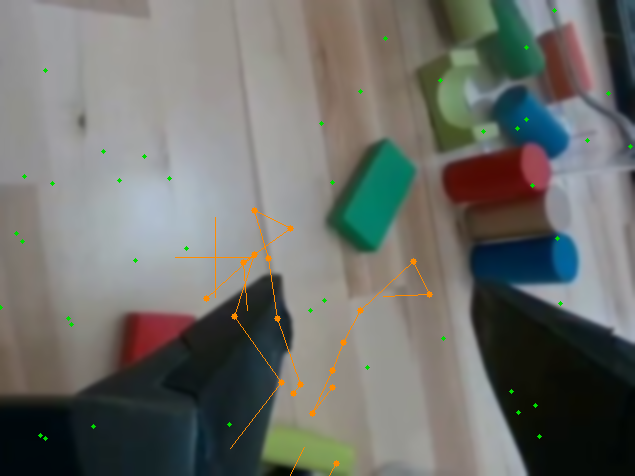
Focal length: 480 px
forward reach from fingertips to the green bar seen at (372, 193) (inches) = 6
